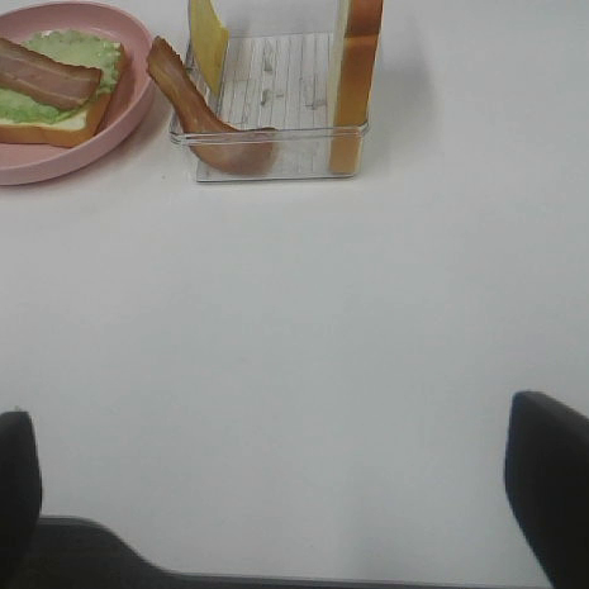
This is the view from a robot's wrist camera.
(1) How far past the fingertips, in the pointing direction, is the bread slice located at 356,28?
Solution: Approximately 28.0 centimetres.
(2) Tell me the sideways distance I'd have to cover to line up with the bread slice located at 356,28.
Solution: About 5.8 centimetres to the right.
